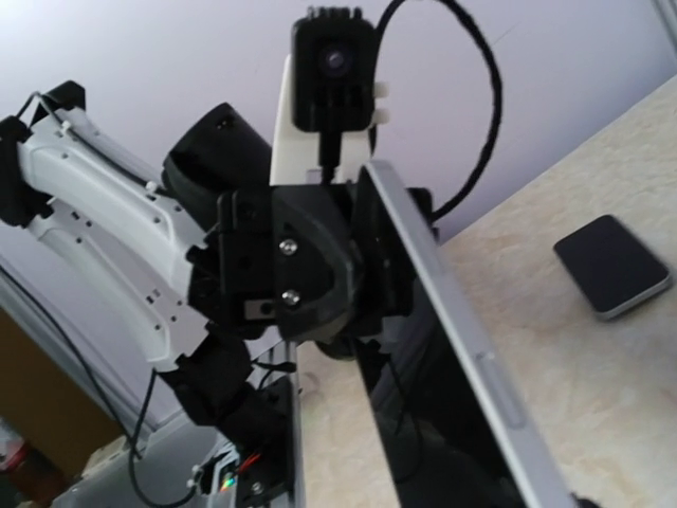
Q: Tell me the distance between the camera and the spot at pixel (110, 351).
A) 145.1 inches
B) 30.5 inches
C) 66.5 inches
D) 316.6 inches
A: B
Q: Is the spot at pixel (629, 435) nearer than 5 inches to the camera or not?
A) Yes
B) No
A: B
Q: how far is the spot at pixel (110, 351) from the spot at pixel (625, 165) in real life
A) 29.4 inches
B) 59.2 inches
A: A
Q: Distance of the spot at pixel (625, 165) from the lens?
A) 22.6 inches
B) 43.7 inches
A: A
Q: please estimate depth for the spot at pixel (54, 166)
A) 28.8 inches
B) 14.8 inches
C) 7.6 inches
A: B
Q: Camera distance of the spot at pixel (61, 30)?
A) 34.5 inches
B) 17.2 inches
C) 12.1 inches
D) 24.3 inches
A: D
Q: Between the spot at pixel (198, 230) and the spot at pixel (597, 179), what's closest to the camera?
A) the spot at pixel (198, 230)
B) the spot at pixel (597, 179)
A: A
